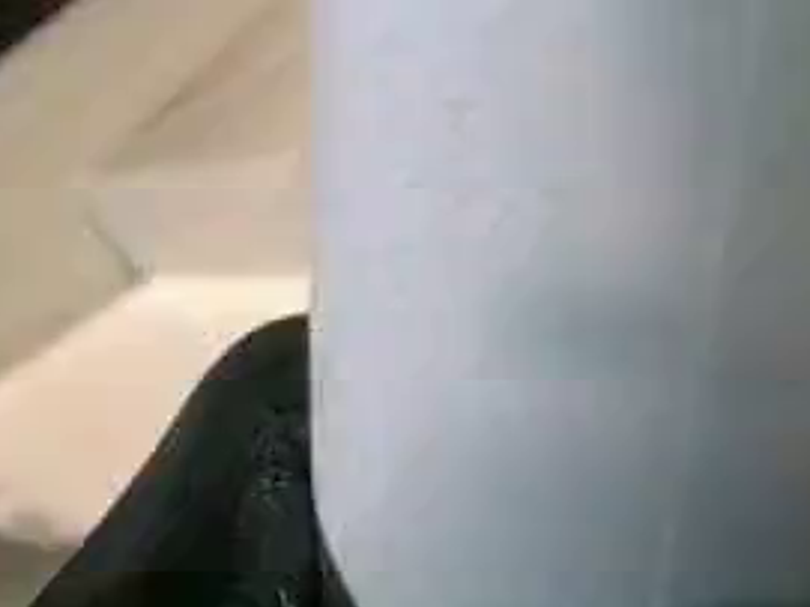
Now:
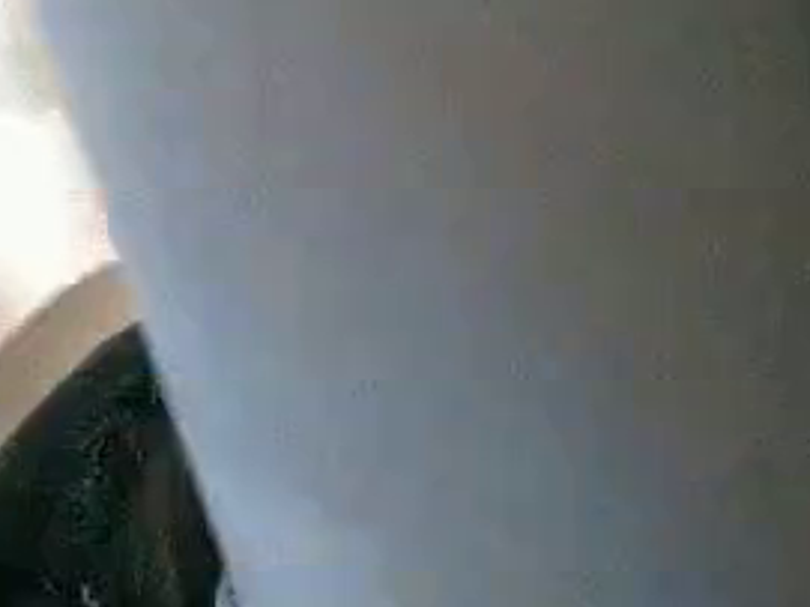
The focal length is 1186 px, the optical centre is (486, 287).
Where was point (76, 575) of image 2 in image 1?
on the gripper
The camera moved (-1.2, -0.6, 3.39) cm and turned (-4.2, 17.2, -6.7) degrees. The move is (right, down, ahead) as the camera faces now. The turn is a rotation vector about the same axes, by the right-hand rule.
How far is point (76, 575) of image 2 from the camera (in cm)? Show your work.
Same point in image 1: it moves with the camera, so can't triangulate
Depth ≈ 6.9 cm
